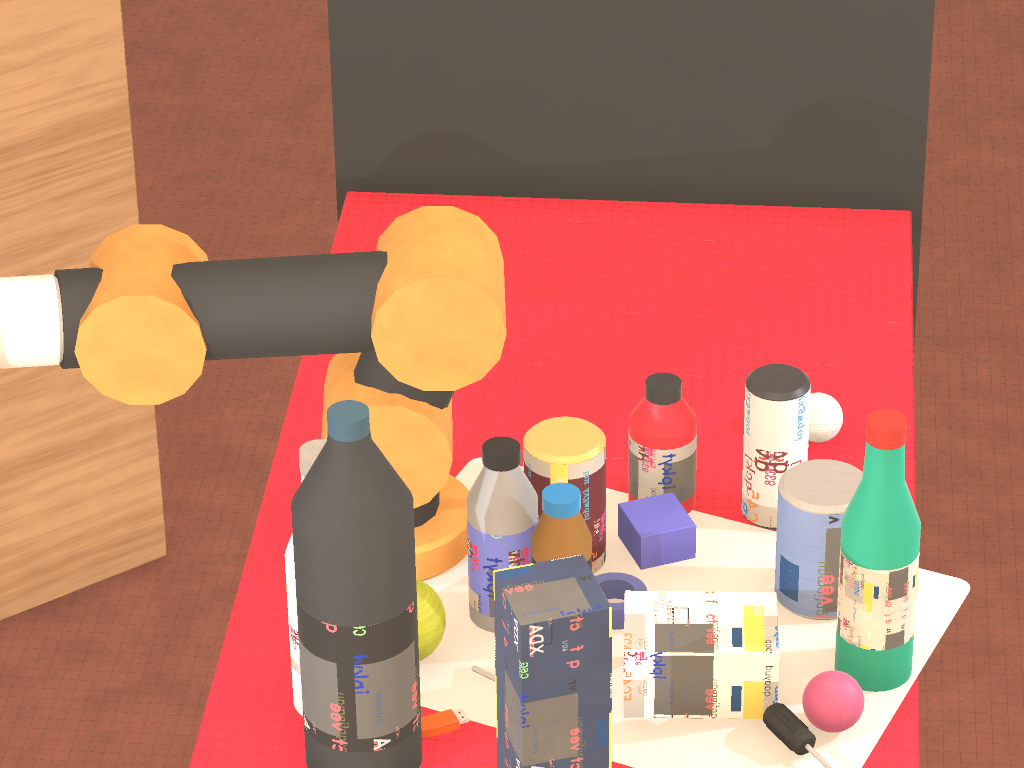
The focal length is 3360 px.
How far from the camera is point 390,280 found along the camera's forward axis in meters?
2.60

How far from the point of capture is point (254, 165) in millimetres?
5259

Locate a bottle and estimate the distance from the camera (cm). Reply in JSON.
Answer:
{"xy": [497, 523], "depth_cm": 260.6}

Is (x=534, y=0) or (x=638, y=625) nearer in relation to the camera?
(x=638, y=625)

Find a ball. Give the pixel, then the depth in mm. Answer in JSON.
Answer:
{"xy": [833, 701], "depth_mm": 2523}

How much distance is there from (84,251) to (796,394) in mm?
1565

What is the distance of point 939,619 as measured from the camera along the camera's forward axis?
2671mm

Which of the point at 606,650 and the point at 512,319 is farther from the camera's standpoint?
the point at 512,319

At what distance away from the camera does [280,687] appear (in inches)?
102.69

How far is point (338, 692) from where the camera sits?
2449mm

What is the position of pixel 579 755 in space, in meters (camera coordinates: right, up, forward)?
(0.048, -0.265, 2.395)

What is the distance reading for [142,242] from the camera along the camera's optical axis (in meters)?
2.72

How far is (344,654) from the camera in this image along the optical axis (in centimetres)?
242.8

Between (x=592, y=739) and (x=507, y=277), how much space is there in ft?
2.69

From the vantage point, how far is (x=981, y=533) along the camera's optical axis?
4.39 metres

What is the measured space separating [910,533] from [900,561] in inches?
0.91

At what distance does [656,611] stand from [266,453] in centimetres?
204.6

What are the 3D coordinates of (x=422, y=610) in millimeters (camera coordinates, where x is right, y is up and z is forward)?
(-69, -175, 2595)

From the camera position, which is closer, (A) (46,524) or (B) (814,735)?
(B) (814,735)
